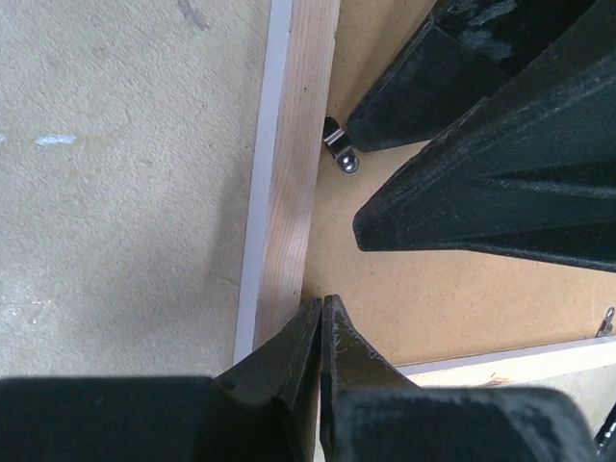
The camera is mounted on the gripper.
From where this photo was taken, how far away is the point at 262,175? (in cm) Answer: 13.6 cm
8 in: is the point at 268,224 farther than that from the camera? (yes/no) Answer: no
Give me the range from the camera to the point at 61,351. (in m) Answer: 0.135 m
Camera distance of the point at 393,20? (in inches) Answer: 5.5 in
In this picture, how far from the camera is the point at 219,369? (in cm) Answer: 15.7 cm
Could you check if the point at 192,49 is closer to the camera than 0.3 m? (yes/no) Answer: yes
